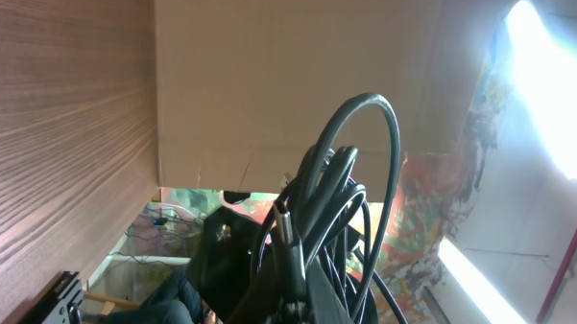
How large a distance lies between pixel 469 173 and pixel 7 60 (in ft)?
9.378

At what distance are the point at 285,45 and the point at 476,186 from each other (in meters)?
2.488

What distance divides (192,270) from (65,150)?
0.331m

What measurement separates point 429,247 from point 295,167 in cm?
243.5

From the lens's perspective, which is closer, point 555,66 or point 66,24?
point 66,24

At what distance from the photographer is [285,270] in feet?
0.258

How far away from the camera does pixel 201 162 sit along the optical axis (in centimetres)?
81.6

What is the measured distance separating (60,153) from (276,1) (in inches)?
20.78

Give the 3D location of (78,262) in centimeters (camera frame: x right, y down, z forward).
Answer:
(-32.9, 15.7, 48.8)

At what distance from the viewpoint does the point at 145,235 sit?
102.21 inches

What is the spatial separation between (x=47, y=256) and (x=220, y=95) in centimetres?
47.5

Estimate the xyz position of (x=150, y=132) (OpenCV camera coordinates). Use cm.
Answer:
(-32.3, -6.9, 73.0)

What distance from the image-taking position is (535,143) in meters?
2.316

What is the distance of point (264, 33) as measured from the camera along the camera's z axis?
0.716 meters

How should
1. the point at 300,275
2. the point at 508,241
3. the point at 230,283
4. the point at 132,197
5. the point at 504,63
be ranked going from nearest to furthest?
the point at 300,275, the point at 230,283, the point at 132,197, the point at 504,63, the point at 508,241

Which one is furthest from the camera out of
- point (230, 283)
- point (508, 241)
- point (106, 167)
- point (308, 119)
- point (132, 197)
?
point (508, 241)

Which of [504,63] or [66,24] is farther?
[504,63]

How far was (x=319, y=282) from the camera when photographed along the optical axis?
74 millimetres

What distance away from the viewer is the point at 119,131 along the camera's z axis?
0.579 metres

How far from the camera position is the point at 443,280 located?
113.30 inches

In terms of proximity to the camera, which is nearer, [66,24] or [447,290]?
[66,24]

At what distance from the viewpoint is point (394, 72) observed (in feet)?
2.497

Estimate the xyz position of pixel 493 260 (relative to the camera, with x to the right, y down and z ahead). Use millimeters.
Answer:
(1723, 825, 2562)
